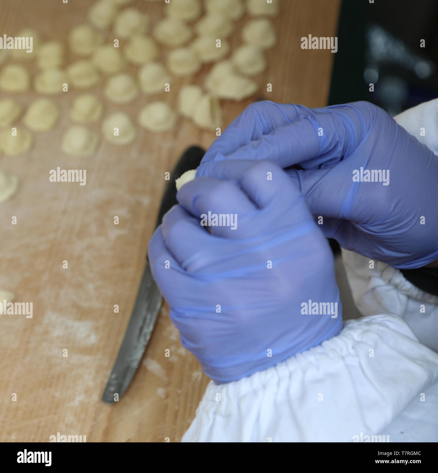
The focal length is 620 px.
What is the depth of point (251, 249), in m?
0.351
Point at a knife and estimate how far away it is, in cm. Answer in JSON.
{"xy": [145, 297], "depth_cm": 46.2}
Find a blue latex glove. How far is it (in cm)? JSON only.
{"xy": [241, 273], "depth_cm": 34.9}
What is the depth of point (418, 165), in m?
0.401
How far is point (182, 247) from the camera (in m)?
0.358
